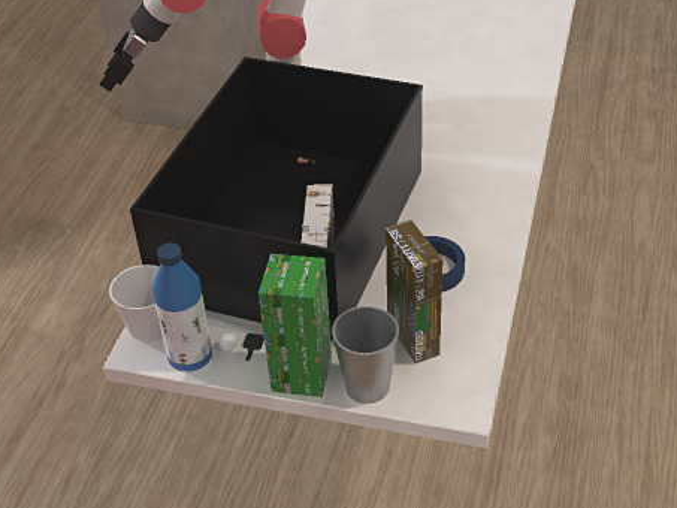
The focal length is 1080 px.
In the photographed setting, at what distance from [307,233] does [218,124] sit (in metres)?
0.272

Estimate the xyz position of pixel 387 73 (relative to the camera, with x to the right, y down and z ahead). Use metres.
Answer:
(0.091, -0.333, 2.008)

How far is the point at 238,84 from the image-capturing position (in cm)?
174.2

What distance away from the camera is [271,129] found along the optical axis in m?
1.834

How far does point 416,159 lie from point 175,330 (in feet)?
1.713

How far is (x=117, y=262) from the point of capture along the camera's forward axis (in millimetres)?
2842

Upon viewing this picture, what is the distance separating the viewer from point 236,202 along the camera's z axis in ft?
5.734

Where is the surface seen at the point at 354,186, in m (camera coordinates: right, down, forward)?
(0.026, -0.111, 1.765)

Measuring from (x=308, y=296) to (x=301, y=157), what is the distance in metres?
0.535

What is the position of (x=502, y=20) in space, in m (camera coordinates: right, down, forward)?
(0.320, -0.457, 2.128)

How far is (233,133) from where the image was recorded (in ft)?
5.791

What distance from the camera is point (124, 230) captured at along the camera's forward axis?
293.4 cm

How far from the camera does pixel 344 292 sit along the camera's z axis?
1.487 meters

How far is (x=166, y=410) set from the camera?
246.4 cm

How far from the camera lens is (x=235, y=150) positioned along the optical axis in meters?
1.785

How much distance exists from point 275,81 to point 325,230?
13.19 inches

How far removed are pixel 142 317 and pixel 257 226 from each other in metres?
0.291
